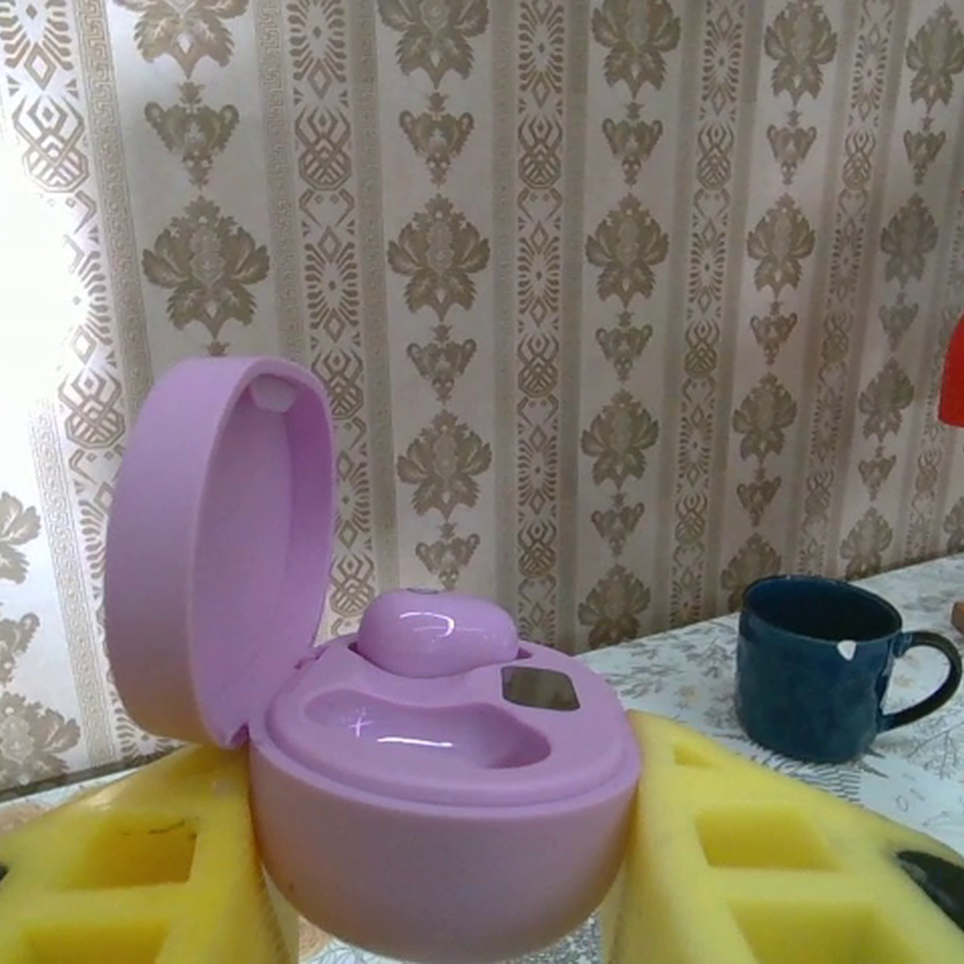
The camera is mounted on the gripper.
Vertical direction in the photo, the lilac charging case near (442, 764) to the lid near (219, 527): up.
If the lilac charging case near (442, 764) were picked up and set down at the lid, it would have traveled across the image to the left.
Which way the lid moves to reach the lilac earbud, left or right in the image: right.
